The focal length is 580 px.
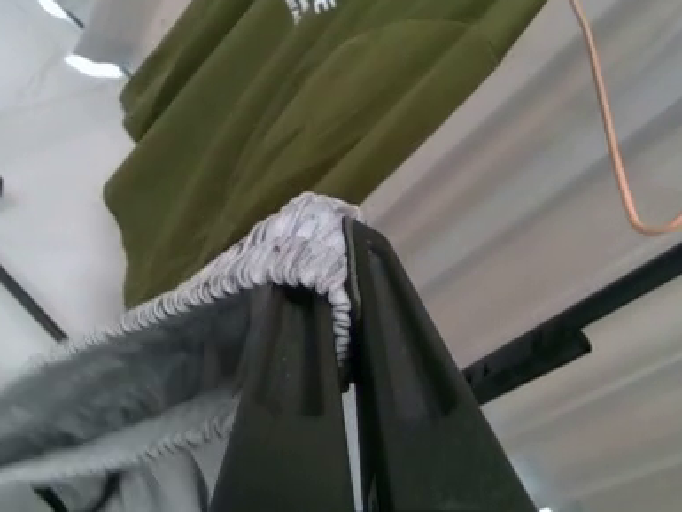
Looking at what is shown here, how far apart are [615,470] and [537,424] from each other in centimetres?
19.3

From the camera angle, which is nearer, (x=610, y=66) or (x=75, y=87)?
(x=610, y=66)

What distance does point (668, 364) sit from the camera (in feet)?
3.97

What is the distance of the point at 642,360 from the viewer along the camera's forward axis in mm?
1232

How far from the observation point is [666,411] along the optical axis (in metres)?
1.27

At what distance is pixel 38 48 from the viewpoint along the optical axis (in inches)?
52.29

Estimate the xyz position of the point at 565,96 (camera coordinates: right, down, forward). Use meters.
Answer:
(0.404, -0.289, 1.080)

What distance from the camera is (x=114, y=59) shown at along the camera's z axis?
142.9 centimetres

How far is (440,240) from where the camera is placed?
1274mm

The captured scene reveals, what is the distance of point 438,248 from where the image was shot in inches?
50.12

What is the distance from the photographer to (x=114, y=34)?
1.38 metres

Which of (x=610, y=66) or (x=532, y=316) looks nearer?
(x=610, y=66)

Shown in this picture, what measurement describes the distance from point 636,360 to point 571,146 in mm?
479

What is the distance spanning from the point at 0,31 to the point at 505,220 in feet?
4.01

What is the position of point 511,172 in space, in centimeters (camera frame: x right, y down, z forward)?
(33.1, -16.4, 116.7)

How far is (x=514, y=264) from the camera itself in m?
1.27

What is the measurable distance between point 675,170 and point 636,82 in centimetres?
17.5

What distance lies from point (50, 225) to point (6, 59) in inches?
18.46

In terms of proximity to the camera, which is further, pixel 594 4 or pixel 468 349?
pixel 468 349

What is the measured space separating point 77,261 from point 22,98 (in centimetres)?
43.4

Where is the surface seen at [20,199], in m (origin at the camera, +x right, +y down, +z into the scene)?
(-0.626, -0.111, 1.065)
